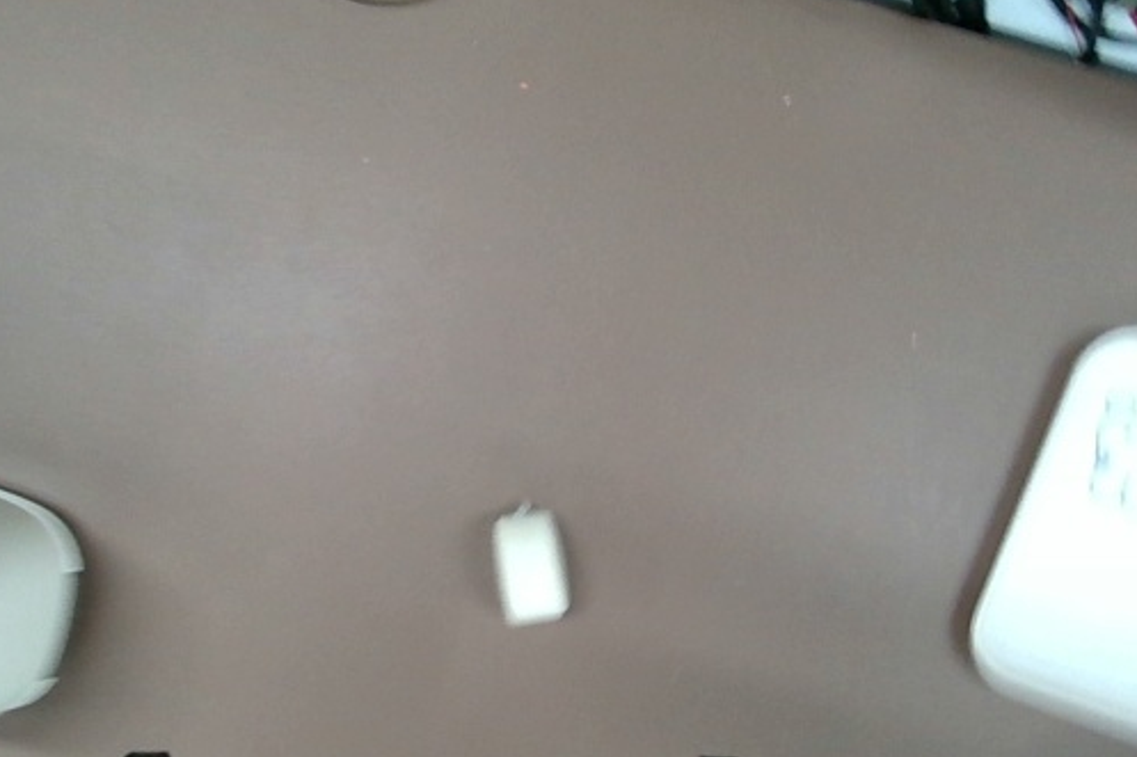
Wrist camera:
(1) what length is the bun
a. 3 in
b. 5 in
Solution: a
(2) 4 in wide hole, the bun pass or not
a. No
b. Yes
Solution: b
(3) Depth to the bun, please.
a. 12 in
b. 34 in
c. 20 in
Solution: c
